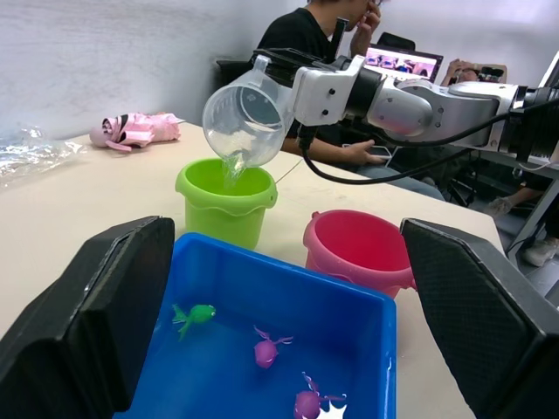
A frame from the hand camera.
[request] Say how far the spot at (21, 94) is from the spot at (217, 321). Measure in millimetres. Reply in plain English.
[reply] ~544 millimeters
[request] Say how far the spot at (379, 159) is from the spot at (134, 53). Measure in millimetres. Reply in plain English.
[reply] ~738 millimeters
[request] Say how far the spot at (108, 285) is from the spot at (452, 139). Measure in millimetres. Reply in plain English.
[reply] ~316 millimeters
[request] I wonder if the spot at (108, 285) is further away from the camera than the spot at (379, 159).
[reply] no
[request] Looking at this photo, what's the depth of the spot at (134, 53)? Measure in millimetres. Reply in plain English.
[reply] Maybe 748 millimeters.
